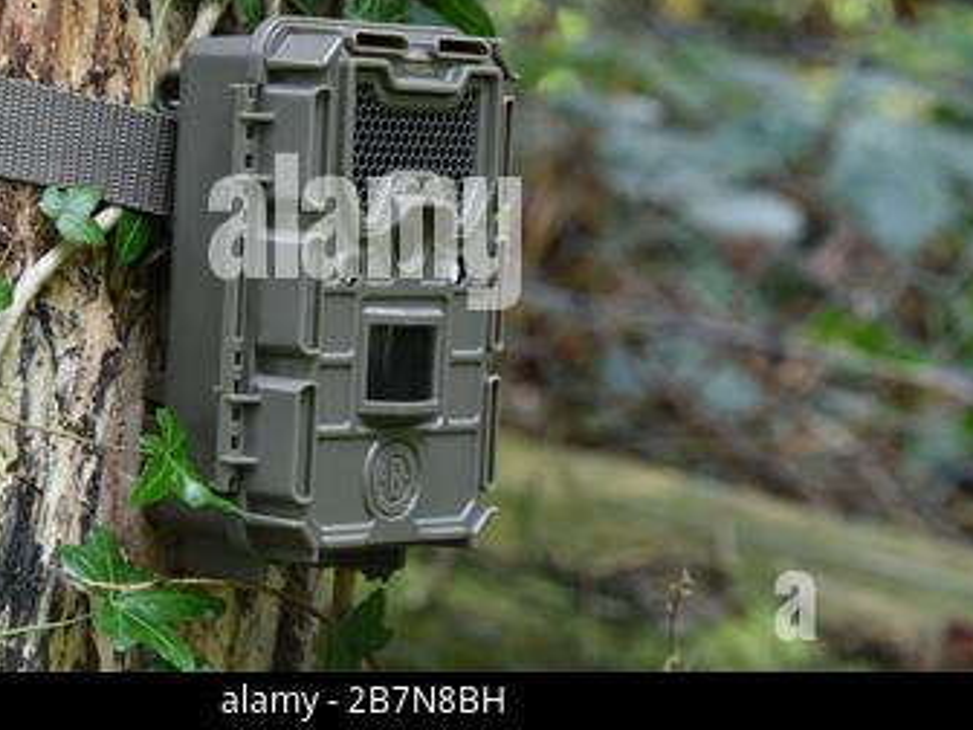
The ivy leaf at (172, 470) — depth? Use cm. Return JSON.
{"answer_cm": 81.0}
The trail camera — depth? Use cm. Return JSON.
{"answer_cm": 81.2}
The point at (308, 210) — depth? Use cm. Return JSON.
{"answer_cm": 79.9}
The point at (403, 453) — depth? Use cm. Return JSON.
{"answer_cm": 82.9}
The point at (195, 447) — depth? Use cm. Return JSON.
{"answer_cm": 82.6}
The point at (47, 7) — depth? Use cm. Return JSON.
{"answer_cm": 83.0}
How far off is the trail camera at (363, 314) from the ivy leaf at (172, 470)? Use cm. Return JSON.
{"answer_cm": 6.3}
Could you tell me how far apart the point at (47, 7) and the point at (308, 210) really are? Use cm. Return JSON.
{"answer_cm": 9.3}
